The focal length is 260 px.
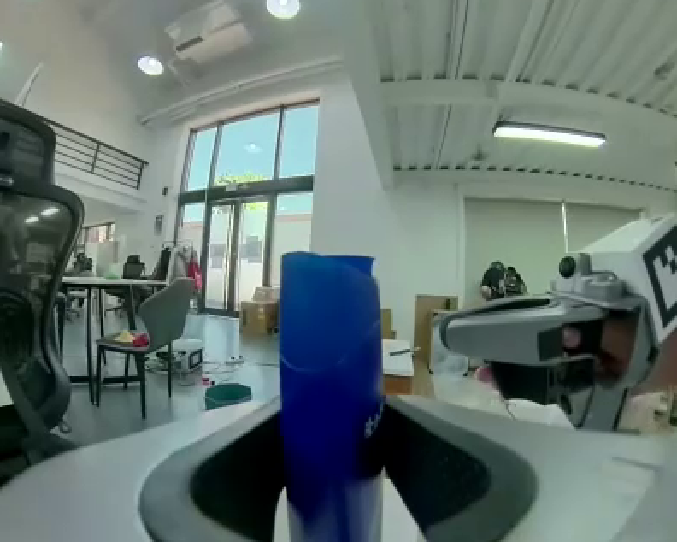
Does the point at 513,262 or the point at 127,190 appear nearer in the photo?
the point at 513,262

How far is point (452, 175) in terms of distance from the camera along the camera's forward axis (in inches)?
143.80

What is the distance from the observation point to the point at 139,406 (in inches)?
48.43

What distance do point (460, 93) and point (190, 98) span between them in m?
5.424

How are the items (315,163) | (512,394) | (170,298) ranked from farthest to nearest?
(315,163) → (170,298) → (512,394)

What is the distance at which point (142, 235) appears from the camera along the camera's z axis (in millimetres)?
5037

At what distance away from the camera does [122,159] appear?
14.777 ft

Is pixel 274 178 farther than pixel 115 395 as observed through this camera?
Yes

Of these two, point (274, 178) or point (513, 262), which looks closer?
point (513, 262)

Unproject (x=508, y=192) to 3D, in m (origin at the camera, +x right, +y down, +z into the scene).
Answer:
(2.638, -1.215, 3.517)

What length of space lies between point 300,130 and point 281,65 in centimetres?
131.7

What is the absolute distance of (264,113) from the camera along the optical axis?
15.923 ft

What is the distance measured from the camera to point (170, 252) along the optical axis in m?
4.555

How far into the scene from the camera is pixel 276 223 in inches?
184.45

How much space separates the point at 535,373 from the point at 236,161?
5.801 m

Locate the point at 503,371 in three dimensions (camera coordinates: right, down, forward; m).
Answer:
(0.134, 0.082, 0.182)

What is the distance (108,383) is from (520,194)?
5.314 meters

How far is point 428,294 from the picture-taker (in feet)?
12.171

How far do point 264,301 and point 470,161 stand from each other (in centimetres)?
369.2

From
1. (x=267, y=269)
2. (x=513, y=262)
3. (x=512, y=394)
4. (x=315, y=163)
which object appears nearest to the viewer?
(x=512, y=394)

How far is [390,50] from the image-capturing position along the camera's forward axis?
1610 millimetres

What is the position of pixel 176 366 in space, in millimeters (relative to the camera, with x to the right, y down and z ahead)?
(-1329, 797, 1844)

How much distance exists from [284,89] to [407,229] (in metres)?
3.638
